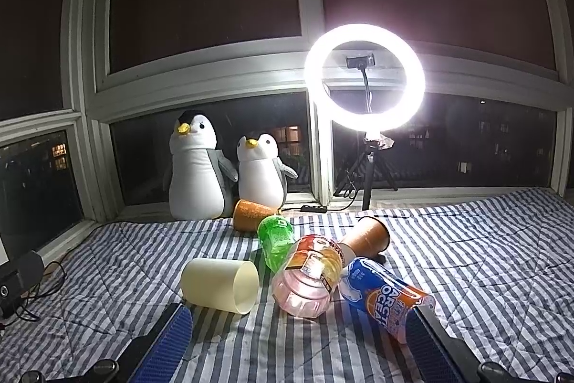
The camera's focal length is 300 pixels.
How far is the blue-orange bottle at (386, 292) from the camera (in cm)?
35.9
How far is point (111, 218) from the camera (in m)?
0.860
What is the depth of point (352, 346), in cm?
32.9
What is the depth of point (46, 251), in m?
0.592
